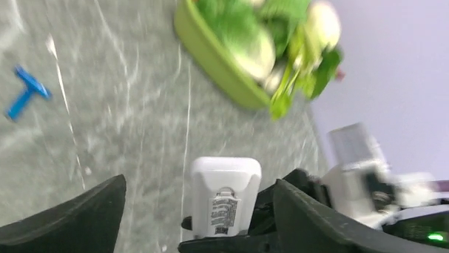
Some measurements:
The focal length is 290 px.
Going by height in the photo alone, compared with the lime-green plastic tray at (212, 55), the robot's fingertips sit lower.
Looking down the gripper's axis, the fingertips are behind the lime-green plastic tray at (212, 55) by 333 millimetres.
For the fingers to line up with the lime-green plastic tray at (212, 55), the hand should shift 4 millimetres right.
